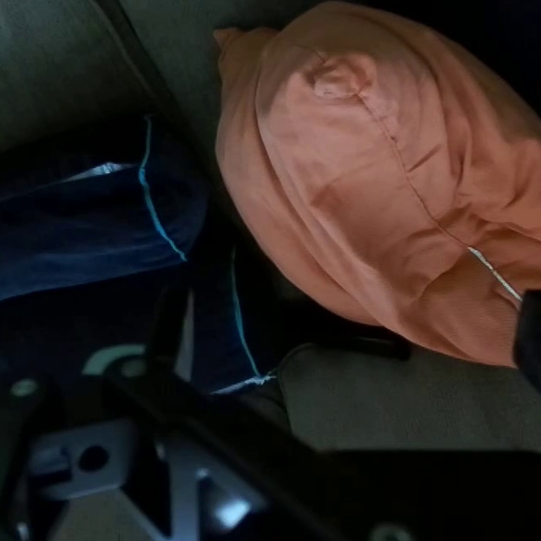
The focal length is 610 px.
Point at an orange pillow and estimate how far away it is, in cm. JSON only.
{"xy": [411, 203], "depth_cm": 49.0}
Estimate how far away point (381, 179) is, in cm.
46.1
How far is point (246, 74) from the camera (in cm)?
50.8
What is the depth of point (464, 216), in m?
0.519
